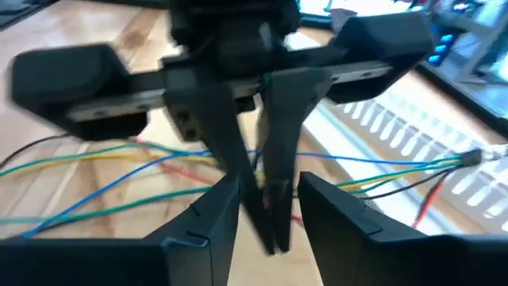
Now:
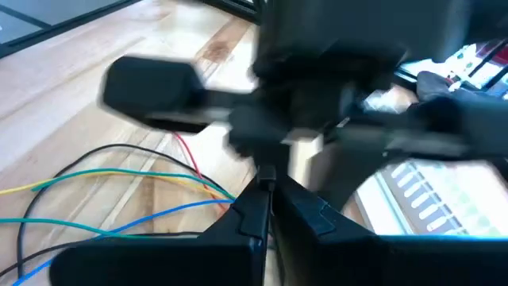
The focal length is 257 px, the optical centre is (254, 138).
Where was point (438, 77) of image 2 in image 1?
[345, 11]
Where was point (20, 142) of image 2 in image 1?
out of view
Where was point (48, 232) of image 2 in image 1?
out of view
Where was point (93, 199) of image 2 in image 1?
[29, 191]
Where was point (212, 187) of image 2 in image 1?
[154, 149]
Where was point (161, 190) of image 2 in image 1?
[102, 165]
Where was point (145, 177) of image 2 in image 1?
[82, 160]
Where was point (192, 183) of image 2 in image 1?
[132, 153]
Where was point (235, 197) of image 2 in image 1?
[183, 150]
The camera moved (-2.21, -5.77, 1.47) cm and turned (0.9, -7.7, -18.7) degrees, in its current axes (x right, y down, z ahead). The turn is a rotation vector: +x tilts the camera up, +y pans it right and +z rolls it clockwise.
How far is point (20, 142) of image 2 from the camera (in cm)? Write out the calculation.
In image 1: out of view, so can't triangulate
Estimated depth: about 21.4 cm
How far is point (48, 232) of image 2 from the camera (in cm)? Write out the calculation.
In image 1: out of view, so can't triangulate
Estimated depth: about 17.5 cm
